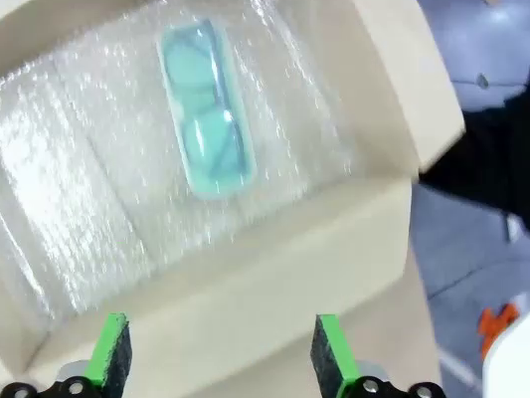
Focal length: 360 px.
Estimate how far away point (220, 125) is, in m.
0.29
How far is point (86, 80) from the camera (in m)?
0.29
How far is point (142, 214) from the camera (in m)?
0.32
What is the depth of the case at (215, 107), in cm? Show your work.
Actual size ≈ 6.1 cm
Endpoints: (173, 117), (243, 101)
Apparent size = √((243 - 173)² + (117 - 101)²) = 72 px
Depth = focal length · actual size / apparent size = 360 · 6.1 / 72 = 30.5 cm
